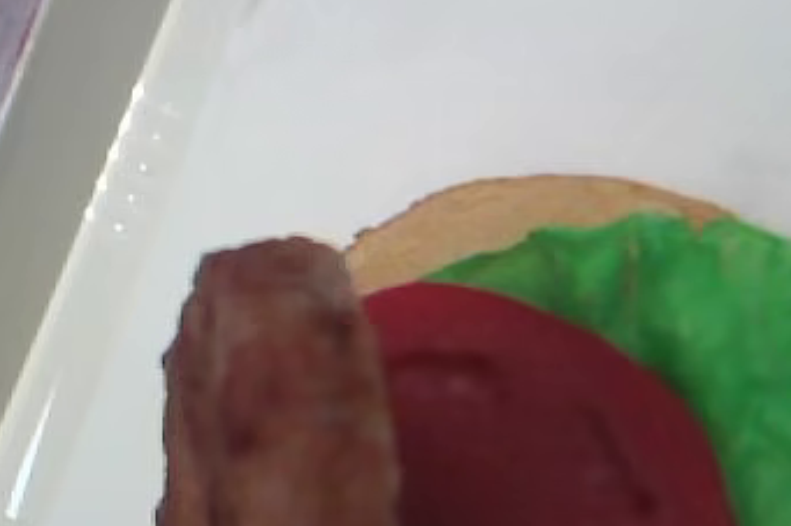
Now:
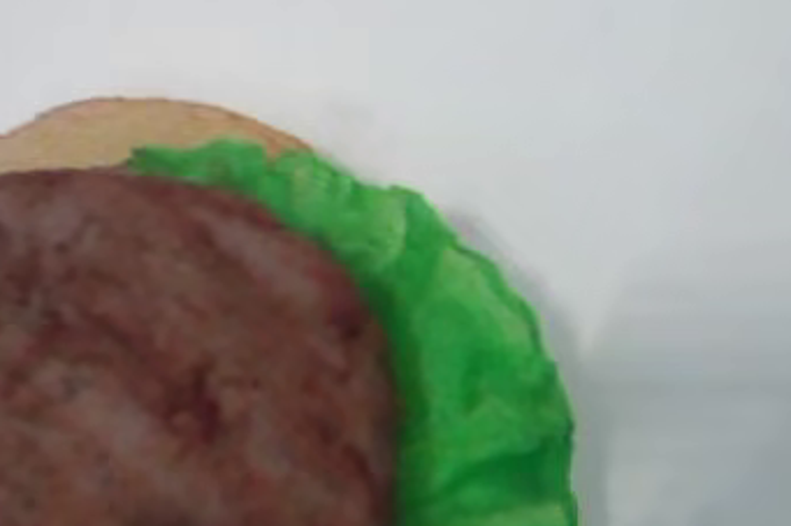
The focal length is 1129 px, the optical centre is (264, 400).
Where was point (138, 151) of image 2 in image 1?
[532, 234]
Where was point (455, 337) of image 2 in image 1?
out of view
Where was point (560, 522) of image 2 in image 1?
out of view
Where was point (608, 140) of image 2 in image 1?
out of view
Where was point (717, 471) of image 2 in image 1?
out of view
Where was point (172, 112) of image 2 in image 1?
[564, 189]
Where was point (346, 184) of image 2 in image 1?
out of view
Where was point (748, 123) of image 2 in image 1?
out of view
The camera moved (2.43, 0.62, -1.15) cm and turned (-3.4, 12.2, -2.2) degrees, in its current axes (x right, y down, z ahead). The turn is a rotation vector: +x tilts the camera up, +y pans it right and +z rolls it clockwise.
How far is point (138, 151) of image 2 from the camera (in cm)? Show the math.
Match in image 1: (532, 234)
Lens distortion: small
Corrected for the turn = (532, 234) rotated by (3.4, -12.2, 2.2) degrees = (295, 176)
Disparity in x = 295 - 138 = 157 px
Pixels from centre = 295 - 264 = 31 px
Depth = (focal length × move right - pixels from centre × move ahead) / disparity = (1129 × 2.43 - 31 × (-1.15)) / 157 = (2743.47 - (-35.65)) / 157 = 2779.12 / 157 = 17.7 cm
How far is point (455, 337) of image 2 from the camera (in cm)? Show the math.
Match in image 1: out of view, so can't triangulate
Depth by eye ≈ 16.9 cm
